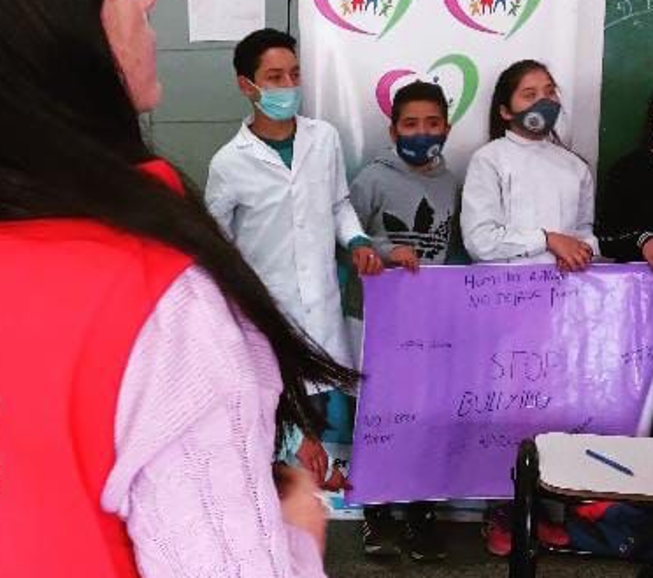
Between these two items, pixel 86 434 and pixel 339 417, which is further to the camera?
pixel 339 417

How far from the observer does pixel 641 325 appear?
294cm

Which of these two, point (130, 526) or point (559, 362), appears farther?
point (559, 362)

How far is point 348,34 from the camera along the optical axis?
11.1 feet

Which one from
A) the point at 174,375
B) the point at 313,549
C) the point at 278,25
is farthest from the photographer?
the point at 278,25

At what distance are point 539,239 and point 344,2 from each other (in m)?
1.11

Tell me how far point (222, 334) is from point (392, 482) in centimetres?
255

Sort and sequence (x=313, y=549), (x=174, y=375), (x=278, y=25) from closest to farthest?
(x=174, y=375)
(x=313, y=549)
(x=278, y=25)

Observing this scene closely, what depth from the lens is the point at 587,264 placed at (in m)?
2.93

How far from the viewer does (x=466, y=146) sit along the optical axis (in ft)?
11.3

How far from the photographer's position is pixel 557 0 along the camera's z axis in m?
3.28

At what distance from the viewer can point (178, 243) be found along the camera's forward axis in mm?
569

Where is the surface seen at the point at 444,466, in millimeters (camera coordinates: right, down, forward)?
(382, 572, 3043)

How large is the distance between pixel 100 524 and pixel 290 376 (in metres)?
0.17

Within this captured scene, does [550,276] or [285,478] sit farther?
[550,276]

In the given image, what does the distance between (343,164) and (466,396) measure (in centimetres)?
89

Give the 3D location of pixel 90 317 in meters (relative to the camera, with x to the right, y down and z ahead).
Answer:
(-0.13, 0.02, 0.55)

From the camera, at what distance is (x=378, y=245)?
309 centimetres

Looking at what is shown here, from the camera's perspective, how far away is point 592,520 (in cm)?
229

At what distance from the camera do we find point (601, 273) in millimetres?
2931

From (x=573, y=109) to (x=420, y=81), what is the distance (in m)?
0.59

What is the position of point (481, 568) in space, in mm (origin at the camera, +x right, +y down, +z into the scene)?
(496, 891, 3002)

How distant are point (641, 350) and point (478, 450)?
605 millimetres
